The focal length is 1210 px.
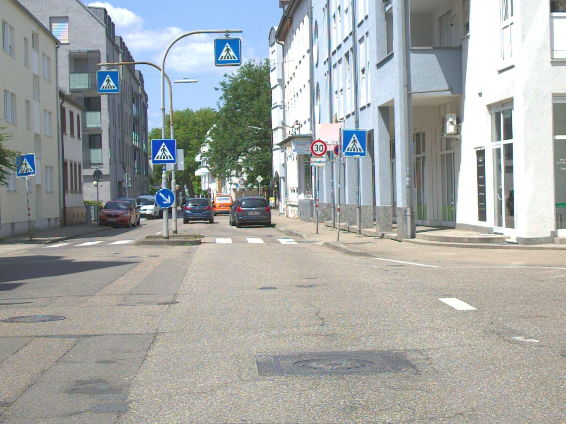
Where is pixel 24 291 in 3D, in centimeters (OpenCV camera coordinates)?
(-408, 125, 1905)

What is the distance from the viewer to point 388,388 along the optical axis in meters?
9.10

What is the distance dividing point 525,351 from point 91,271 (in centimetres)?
1381

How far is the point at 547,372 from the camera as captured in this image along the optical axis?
32.4 feet

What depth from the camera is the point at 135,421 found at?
8118 mm

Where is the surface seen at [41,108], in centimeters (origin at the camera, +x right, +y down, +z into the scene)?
(-1087, -464, 5427)

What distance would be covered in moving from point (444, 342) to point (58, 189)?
4862cm

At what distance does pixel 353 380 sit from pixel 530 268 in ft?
41.9

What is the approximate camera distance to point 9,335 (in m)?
12.9

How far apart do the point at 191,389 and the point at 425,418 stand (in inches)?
79.7

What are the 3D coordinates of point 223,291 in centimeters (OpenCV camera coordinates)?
(-88, 118, 1803)

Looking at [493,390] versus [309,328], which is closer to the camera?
[493,390]

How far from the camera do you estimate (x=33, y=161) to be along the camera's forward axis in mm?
43782

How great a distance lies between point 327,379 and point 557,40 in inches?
747

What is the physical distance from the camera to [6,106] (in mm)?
45505

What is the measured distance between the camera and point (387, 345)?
11.5 metres

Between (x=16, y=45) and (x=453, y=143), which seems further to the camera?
(x=16, y=45)

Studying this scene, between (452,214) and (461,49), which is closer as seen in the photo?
(461,49)

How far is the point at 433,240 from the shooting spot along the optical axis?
3041cm

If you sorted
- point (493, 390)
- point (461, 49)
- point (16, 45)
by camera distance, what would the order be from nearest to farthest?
1. point (493, 390)
2. point (461, 49)
3. point (16, 45)

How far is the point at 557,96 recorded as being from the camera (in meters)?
26.9

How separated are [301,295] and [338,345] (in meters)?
5.04

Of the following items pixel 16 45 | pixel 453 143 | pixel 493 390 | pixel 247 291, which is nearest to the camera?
pixel 493 390
